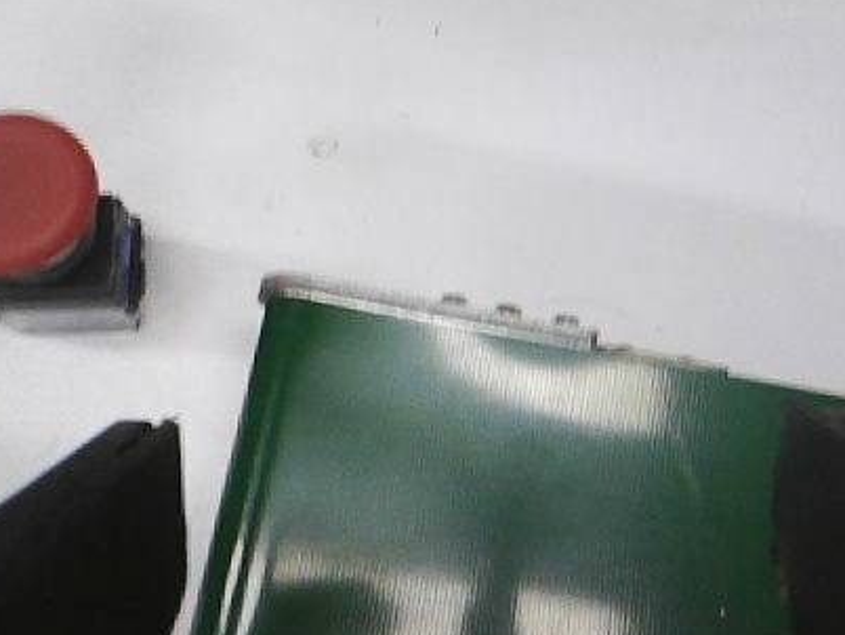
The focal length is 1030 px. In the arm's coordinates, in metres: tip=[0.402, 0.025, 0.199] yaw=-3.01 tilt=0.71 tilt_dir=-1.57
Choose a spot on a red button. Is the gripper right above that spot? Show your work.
Red button: at (7, 196)
Where the gripper would land: (400, 578)
Error right in the picture ≈ -0.092 m
Error up in the picture ≈ 0.079 m
Picture right, in the arm's axes = (cos(yaw), sin(yaw)) = (cos(-3.01), sin(-3.01)) = (-0.991, -0.131)
Picture up, in the arm's axes = (-sin(yaw), cos(yaw)) = (0.131, -0.991)
Move = error right * picture right + error up * picture up = -0.092 * (-0.991, -0.131) + 0.079 * (0.131, -0.991) = (0.102, -0.066) m
New position = tip + move = (0.402, 0.025) + (0.102, -0.066) = (0.504, -0.041) m
Length of the move = sqrt(0.102^2 + (-0.066)^2) = 0.121 m
Lined up (within 0.02 m)? 0.121 >= 0.02, so no
